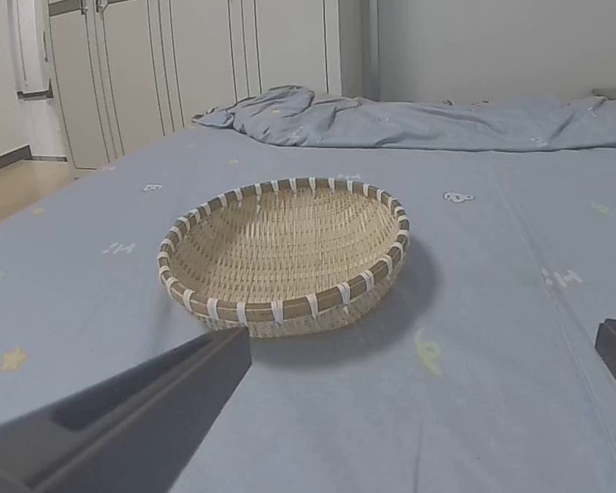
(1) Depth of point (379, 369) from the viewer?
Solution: About 34.0 cm.
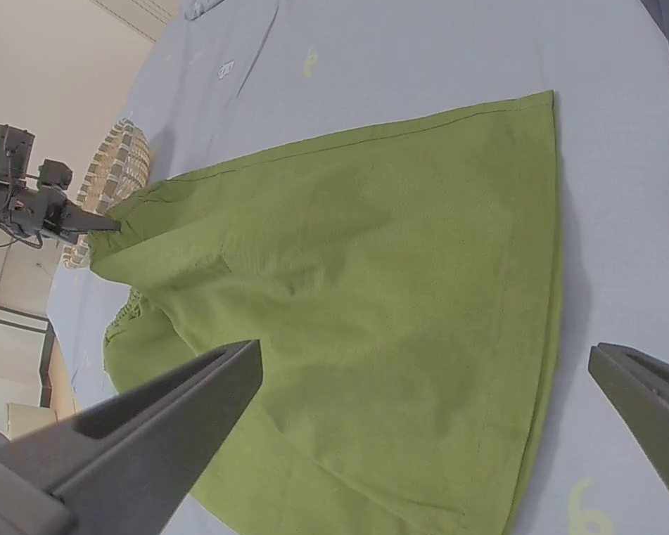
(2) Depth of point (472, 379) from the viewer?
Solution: About 17.7 cm.
